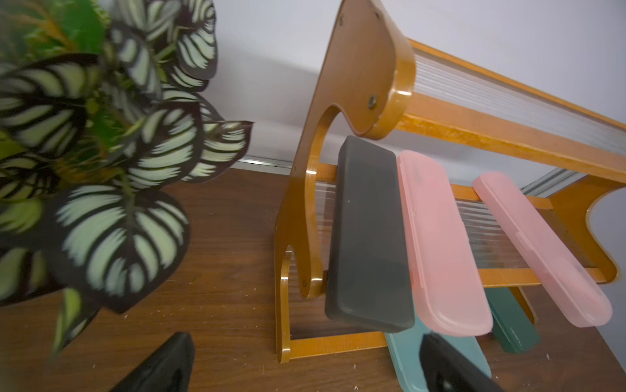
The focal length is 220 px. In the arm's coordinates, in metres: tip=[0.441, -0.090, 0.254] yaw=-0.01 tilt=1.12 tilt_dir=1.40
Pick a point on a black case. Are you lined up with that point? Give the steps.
Black case: at (368, 289)
Going straight down, the gripper lands at: (255, 367)
Offset right in the picture ≈ 0.068 m
Offset up in the picture ≈ 0.043 m
Picture right, in the arm's axes = (cos(yaw), sin(yaw)) = (cos(-0.01), sin(-0.01)) = (1.000, -0.010)
Picture up, in the arm's axes = (-sin(yaw), cos(yaw)) = (0.010, 1.000)
Move = offset right × picture right + offset up × picture up = 0.068 × (1.000, -0.010) + 0.043 × (0.010, 1.000) = (0.068, 0.042) m
New position = tip + move = (0.441, -0.090) + (0.068, 0.042) = (0.509, -0.048) m
Length of the move = √(0.068² + 0.042²) = 0.080 m
Lined up (within 0.02 m)? 0.080 ≥ 0.02, so no
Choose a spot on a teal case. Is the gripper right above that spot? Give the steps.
Teal case: at (403, 342)
Going straight down, the gripper lands at: (255, 367)
Offset right in the picture ≈ 0.199 m
Offset up in the picture ≈ 0.028 m
Picture right, in the arm's axes = (cos(yaw), sin(yaw)) = (cos(-0.01), sin(-0.01)) = (1.000, -0.010)
Picture up, in the arm's axes = (-sin(yaw), cos(yaw)) = (0.010, 1.000)
Move = offset right × picture right + offset up × picture up = 0.199 × (1.000, -0.010) + 0.028 × (0.010, 1.000) = (0.199, 0.026) m
New position = tip + move = (0.441, -0.090) + (0.199, 0.026) = (0.640, -0.064) m
Length of the move = √(0.199² + 0.026²) = 0.201 m
Lined up (within 0.02 m)? 0.201 ≥ 0.02, so no
